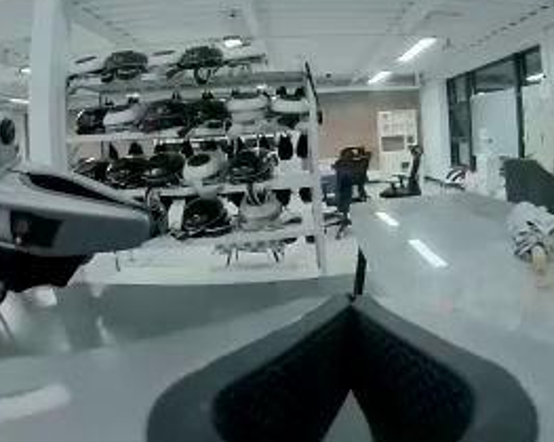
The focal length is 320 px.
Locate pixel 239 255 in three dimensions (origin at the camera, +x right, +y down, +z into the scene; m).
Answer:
(-0.393, 0.361, 3.418)

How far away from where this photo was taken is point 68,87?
2183 millimetres

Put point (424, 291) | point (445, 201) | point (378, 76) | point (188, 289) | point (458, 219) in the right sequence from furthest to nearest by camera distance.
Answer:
point (378, 76) → point (188, 289) → point (445, 201) → point (458, 219) → point (424, 291)

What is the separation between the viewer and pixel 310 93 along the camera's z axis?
2.07 meters

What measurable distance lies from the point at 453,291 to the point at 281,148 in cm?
236.7

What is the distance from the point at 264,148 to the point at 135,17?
8.160 ft

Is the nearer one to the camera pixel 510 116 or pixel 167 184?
pixel 167 184

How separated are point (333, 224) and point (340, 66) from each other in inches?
126.36

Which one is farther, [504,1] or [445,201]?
[504,1]

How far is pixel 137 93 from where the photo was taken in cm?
261.3

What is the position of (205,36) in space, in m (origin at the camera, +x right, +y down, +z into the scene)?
(-1.073, -2.414, 3.877)

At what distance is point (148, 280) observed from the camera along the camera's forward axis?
2836mm

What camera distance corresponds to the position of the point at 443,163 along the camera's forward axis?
5018mm

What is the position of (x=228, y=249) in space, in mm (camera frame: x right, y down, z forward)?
(-485, 287, 3307)

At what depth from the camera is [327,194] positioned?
4.32 metres

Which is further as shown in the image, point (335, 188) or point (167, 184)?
point (335, 188)

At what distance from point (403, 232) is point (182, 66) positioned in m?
1.90

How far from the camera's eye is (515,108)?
12.404ft

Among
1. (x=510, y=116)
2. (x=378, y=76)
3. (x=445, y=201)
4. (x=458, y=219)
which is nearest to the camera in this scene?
(x=458, y=219)

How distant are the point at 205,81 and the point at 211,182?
717mm

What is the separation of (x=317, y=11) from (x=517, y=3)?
250.6cm

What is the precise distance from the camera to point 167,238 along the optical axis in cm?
254.2

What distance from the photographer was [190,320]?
6.763 ft
